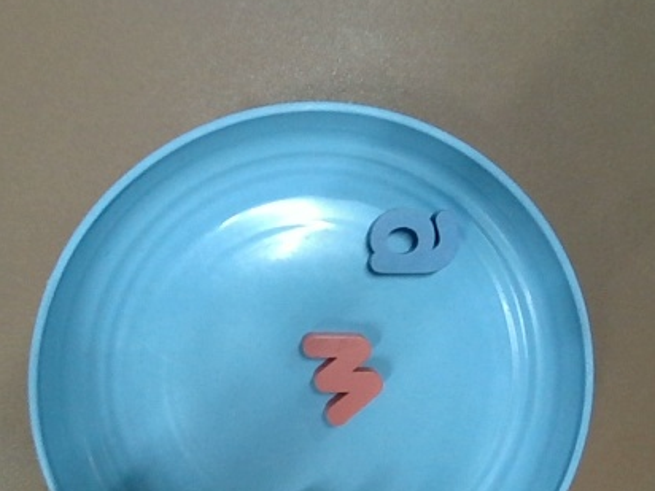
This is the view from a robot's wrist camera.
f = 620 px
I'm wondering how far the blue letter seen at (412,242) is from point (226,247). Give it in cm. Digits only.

7.0

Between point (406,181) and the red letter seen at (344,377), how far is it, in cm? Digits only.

7.6

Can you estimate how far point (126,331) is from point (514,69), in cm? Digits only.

17.7

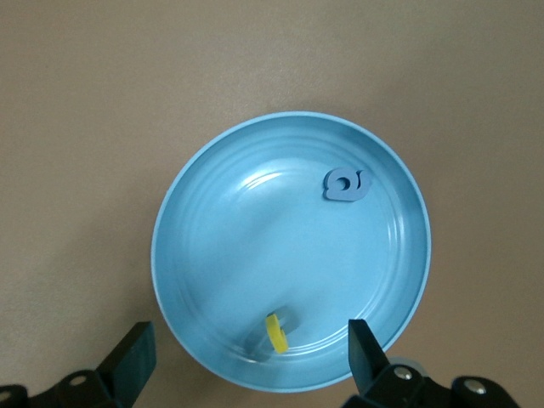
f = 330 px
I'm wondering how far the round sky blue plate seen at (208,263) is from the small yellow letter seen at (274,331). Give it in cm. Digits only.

6.7

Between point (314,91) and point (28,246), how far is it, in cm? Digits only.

22.8

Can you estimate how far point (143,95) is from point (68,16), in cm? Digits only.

6.7

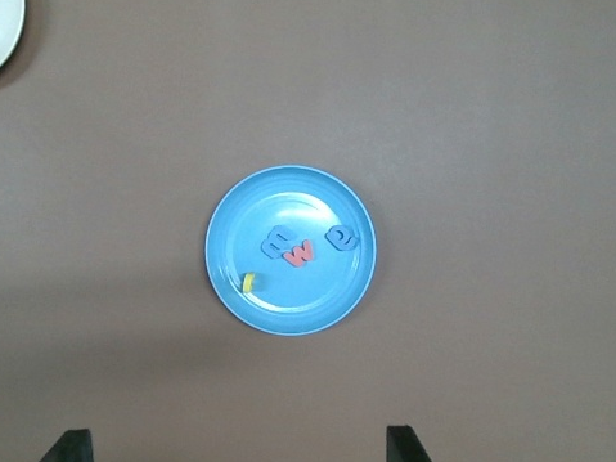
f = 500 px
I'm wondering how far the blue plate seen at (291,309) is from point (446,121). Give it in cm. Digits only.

28.9

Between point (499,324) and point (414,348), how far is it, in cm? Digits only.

10.7

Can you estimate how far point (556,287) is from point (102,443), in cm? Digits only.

59.4

